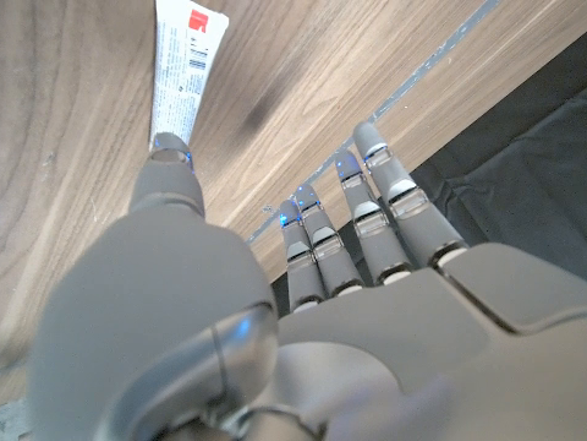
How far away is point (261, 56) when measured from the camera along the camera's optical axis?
205mm

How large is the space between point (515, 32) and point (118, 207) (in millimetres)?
479

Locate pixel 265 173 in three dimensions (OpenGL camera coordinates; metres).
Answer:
(-0.031, 0.051, -0.327)

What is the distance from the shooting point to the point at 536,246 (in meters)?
0.42

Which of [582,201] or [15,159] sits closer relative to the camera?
[15,159]

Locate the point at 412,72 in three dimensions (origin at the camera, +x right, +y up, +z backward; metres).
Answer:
(0.133, 0.150, -0.296)

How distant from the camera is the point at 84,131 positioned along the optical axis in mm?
195

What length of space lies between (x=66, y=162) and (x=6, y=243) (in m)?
0.10

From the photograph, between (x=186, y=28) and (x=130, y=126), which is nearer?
(x=186, y=28)

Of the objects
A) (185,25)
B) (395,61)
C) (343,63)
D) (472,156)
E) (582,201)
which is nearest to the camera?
(185,25)

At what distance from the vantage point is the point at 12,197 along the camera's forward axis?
0.21m

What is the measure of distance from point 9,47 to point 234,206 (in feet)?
0.74

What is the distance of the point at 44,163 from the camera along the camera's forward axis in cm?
20.3

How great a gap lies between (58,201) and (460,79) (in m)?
0.45

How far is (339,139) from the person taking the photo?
0.34 m

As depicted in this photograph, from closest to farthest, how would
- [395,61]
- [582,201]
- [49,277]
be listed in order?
[395,61], [49,277], [582,201]

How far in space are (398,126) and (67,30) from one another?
1.139ft

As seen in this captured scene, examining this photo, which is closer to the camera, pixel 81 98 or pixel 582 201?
pixel 81 98

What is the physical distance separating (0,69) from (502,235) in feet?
1.98

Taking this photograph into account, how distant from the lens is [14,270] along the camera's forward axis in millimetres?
275

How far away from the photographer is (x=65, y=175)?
21.7cm

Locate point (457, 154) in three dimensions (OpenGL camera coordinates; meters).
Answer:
(0.314, 0.114, -0.498)

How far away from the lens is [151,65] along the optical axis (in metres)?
0.18
